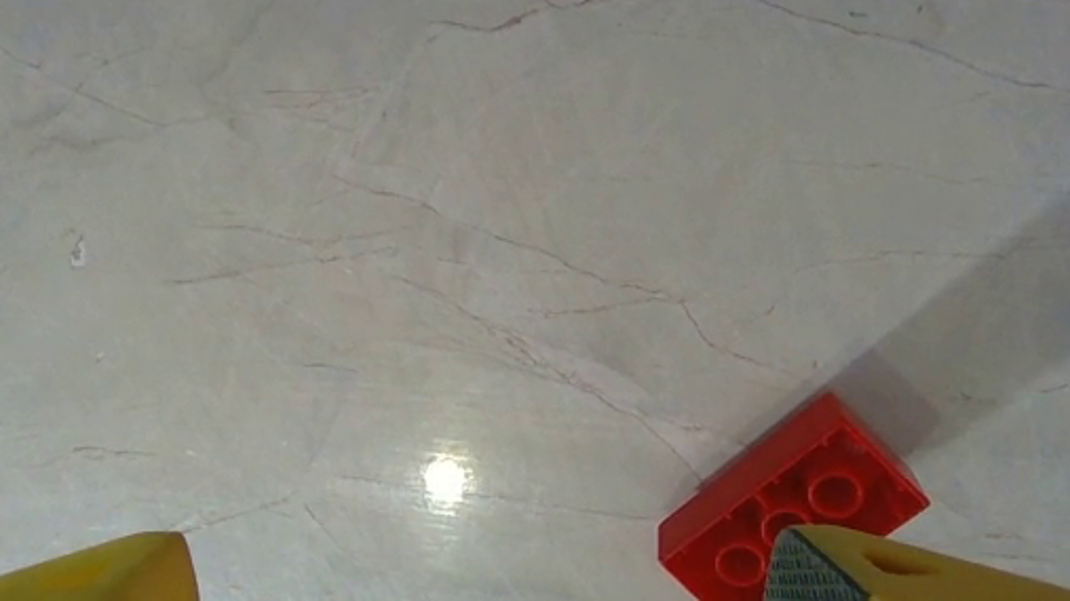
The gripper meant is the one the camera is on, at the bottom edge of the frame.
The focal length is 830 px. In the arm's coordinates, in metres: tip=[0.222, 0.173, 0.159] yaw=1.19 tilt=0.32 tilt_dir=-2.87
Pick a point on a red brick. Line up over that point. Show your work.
Red brick: pixel (779, 500)
Spot straight below the gripper: (584, 281)
Error right in the picture: about 0.054 m
Error up in the picture: about -0.054 m
Picture right, in the arm's axes = (cos(yaw), sin(yaw)) = (cos(1.19), sin(1.19)) = (0.372, 0.928)
Picture up, in the arm's axes = (-sin(yaw), cos(yaw)) = (-0.928, 0.372)
Move = error right * picture right + error up * picture up = 0.054 * (0.372, 0.928) + (-0.054) * (-0.928, 0.372) = (0.070, 0.030) m
Goal = tip + move = (0.222, 0.173) + (0.070, 0.030) = (0.292, 0.203) m
Length of the move = sqrt(0.070^2 + 0.030^2) = 0.076 m
Lined up to begin with (within 0.02 m)? 0.076 >= 0.02, so no
